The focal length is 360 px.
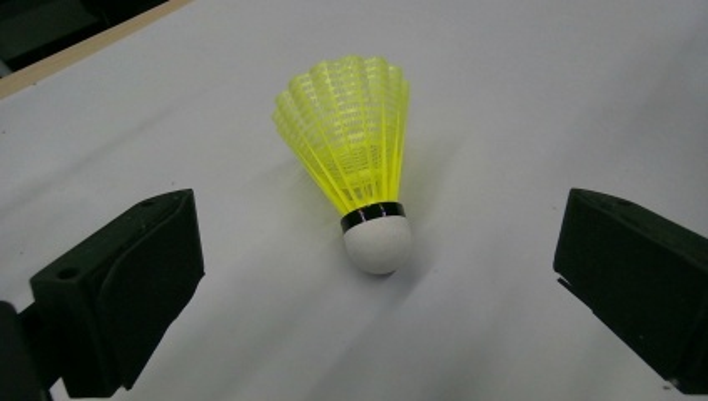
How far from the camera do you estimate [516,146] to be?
18.7 centimetres

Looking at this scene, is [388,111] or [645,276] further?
[388,111]

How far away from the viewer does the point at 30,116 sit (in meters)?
0.254

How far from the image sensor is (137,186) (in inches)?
7.83

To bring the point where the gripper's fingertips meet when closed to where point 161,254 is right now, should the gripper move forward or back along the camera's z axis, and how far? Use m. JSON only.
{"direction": "back", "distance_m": 0.044}

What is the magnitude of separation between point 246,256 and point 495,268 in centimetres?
10.7

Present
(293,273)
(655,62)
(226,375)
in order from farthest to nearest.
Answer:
(655,62), (293,273), (226,375)

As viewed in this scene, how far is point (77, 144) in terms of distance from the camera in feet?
0.747

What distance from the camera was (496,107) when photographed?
207mm

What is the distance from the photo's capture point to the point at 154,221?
0.069 m

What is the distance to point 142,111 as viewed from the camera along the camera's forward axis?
0.243 meters

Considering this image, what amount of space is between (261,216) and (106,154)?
0.119 meters

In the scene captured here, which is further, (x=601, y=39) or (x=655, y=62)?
(x=601, y=39)

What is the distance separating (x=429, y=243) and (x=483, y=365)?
2.03 inches

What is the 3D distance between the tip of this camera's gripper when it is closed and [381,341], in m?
0.049

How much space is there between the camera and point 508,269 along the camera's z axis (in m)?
0.146

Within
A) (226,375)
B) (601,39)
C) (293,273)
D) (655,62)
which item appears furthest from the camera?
(601,39)

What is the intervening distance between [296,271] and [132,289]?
94 mm

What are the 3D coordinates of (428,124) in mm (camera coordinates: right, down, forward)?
(42, -43, 205)

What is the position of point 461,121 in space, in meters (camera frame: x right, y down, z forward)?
(0.060, -0.045, 0.203)

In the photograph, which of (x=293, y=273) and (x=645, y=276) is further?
(x=293, y=273)

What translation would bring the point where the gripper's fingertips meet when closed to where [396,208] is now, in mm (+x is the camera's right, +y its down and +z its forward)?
(7, -5, 26)

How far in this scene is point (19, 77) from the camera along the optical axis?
0.332 metres

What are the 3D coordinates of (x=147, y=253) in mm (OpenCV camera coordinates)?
(-38, 10, 67)

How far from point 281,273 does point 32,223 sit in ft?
0.472

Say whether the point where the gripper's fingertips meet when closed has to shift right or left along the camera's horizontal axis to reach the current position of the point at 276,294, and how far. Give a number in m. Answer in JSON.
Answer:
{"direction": "left", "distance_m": 0.042}

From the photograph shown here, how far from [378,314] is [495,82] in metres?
0.162
